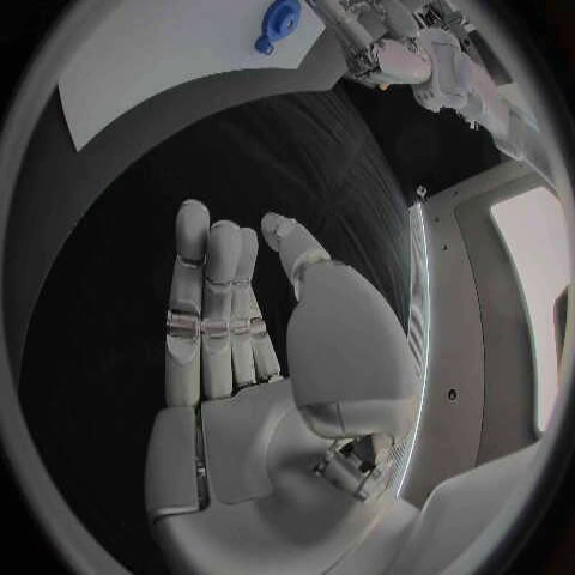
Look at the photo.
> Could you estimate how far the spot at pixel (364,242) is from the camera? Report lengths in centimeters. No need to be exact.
109 cm
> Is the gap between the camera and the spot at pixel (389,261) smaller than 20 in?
Nope
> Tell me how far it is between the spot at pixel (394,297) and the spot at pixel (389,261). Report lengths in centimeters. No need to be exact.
29 cm
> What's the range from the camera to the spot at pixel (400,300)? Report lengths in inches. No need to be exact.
59 in
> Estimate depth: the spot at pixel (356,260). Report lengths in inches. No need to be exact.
39 in
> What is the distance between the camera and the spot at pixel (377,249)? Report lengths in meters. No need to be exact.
1.23 m
